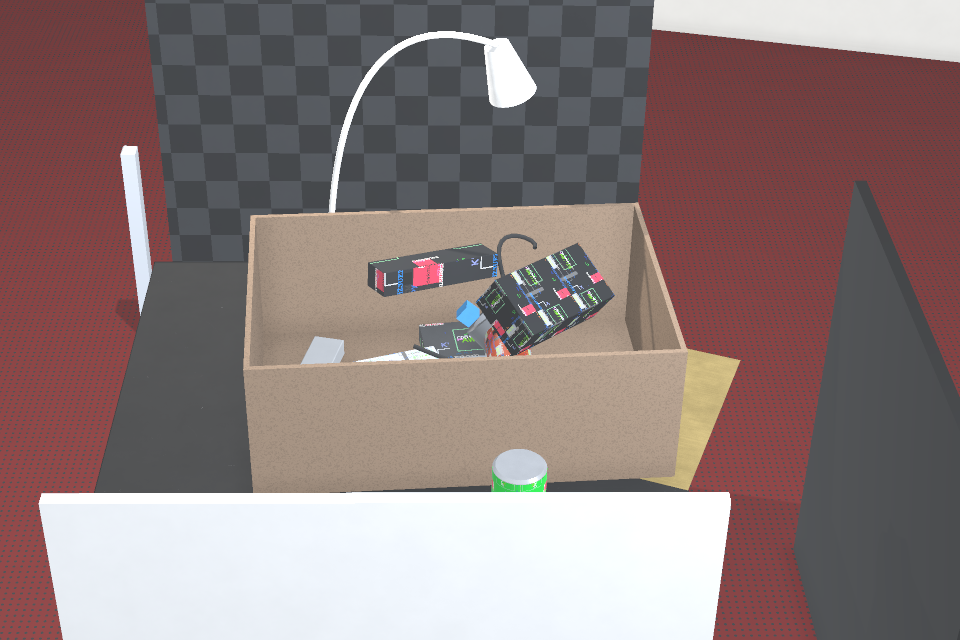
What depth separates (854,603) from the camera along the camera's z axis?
2761 mm

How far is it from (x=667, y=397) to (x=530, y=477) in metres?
0.237

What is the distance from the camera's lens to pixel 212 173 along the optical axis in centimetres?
296.2

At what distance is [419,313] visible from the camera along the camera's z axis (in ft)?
8.646

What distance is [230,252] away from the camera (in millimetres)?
3058

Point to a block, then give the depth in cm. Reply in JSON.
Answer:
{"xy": [467, 313], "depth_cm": 254.3}

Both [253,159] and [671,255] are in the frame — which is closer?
[253,159]

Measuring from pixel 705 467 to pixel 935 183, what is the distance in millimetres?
1428

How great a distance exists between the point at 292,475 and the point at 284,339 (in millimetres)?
377

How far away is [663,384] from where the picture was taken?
2264 mm

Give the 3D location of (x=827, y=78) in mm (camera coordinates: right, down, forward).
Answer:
(1047, -728, 4956)

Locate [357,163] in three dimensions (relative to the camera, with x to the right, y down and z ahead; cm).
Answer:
(-22.0, -28.1, 295.7)

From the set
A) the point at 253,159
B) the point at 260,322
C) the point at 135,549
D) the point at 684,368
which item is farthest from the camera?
the point at 253,159

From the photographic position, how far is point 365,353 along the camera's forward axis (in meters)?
2.592

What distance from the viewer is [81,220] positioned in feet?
13.820

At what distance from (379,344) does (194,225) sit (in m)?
0.589

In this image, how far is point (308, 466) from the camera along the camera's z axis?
228.9 centimetres

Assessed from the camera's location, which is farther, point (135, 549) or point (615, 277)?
point (615, 277)
